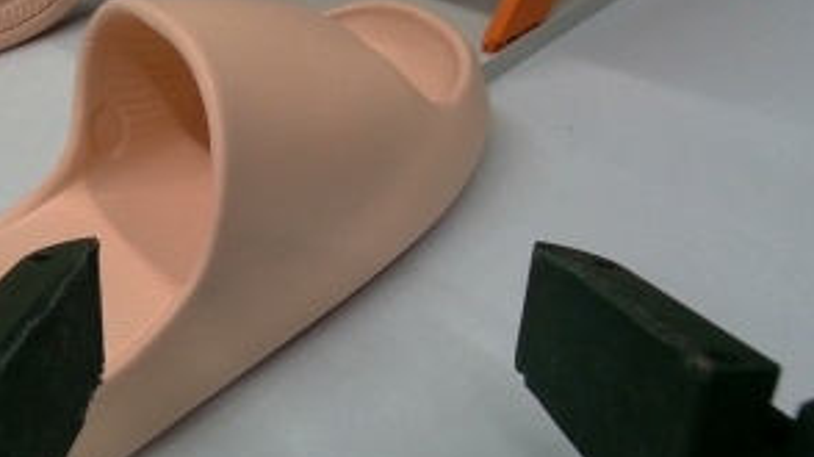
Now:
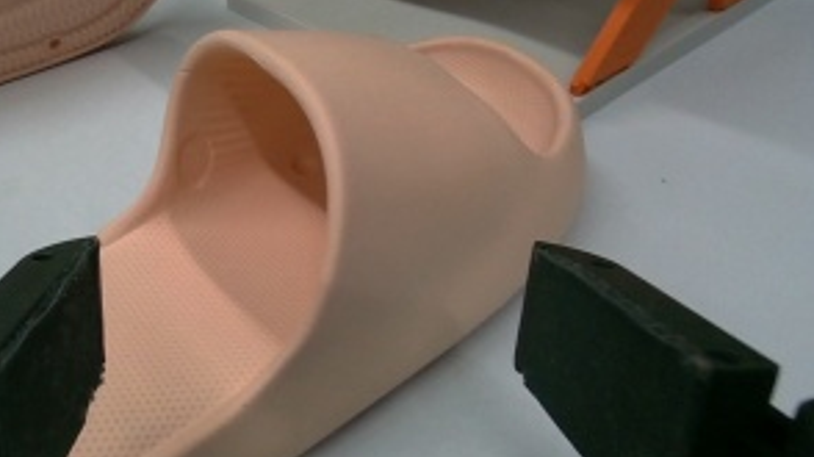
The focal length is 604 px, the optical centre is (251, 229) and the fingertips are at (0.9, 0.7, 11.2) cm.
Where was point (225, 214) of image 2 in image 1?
[142, 181]
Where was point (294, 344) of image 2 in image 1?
[190, 286]
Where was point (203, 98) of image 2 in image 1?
[111, 67]
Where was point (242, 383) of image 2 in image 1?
[144, 328]
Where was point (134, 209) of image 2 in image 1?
[49, 179]
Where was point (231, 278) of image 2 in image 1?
[144, 238]
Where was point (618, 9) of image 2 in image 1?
out of view
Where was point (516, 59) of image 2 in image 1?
[422, 18]
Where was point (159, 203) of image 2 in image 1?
[74, 173]
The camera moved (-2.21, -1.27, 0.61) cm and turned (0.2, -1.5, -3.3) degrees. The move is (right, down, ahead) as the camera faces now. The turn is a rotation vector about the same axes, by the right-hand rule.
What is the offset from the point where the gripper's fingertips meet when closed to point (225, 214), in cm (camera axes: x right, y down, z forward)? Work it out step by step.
Same point in image 1: (142, 181)
Lens distortion: small
With the camera's turn undone = (142, 181) rotated by (-0.2, 1.5, 3.3) degrees = (161, 178)
Shift in x = 161 - 225 = -64 px
Pixels from centre = 161 - 251 = -90 px
Depth = (focal length · move right - pixels from centre · move ahead) / shift = (604 · (-2.21) - (-90) · 0.61) / (-64) = (-1334.84 - (-54.9)) / (-64) = -1279.94 / (-64) = 20.0 cm
Right of the camera = (x - centre x) · depth / focal length = (225 - 251) · 20.0 / 604 = -0.9 cm
Down from the camera = (y - centre y) · depth / focal length = (214 - 229) · 20.0 / 604 = -0.5 cm
From the fingertips = (right, down, depth) - fingertips = (-0.9, -0.5, 20.0) - (0.9, 0.7, 11.2) = (-1.8, -1.2, 8.8) cm
Is that point where the fingertips would close? no
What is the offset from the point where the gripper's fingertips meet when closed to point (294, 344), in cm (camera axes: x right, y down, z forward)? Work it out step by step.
Same point in image 1: (190, 286)
Lens distortion: small
With the camera's turn undone = (190, 286) rotated by (-0.2, 1.5, 3.3) degrees = (203, 285)
Shift in x = 203 - 294 = -91 px
Pixels from centre = 203 - 251 = -48 px
Depth = (focal length · move right - pixels from centre · move ahead) / shift = (604 · (-2.21) - (-48) · 0.61) / (-91) = (-1334.84 - (-29.28)) / (-91) = -1305.56 / (-91) = 14.3 cm
Right of the camera = (x - centre x) · depth / focal length = (294 - 251) · 14.3 / 604 = 1.0 cm
Down from the camera = (y - centre y) · depth / focal length = (344 - 229) · 14.3 / 604 = 2.7 cm
From the fingertips = (right, down, depth) - fingertips = (1.0, 2.7, 14.3) - (0.9, 0.7, 11.2) = (0.1, 2.0, 3.1) cm
Is that point where the fingertips would close? no
